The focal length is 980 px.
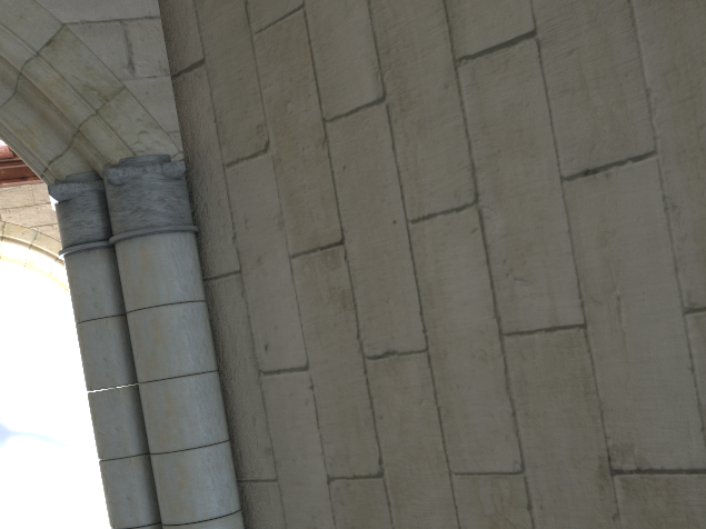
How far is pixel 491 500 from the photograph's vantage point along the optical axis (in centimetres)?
247

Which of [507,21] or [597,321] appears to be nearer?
[597,321]

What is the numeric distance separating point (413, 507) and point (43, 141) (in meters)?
1.71

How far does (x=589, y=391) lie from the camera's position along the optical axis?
2243mm

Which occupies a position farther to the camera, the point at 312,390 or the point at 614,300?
the point at 312,390

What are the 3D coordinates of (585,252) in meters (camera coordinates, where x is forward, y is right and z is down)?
(2.24, 0.53, -0.03)

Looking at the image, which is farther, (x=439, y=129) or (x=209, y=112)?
(x=209, y=112)

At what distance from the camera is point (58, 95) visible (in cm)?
318

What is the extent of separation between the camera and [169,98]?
128 inches

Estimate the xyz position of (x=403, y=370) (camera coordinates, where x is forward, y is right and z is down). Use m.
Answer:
(2.68, 0.14, 0.29)

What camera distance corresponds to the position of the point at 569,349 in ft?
7.48

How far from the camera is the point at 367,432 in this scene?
9.18 feet

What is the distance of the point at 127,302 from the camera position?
320 cm

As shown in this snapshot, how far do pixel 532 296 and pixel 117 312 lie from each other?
1.51 metres

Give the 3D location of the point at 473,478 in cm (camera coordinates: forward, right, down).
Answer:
(252, 31, 56)

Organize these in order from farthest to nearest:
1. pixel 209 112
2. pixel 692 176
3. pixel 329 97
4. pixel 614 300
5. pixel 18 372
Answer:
pixel 18 372 > pixel 209 112 > pixel 329 97 > pixel 614 300 > pixel 692 176

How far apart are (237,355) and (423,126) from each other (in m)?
1.08

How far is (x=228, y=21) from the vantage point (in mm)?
3140

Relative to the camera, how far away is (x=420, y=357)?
2.63m

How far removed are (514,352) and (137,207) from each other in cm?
138

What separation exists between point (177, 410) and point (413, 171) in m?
1.12

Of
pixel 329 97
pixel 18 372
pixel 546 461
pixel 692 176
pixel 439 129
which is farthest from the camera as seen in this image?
pixel 18 372

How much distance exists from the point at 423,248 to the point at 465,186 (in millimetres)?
215
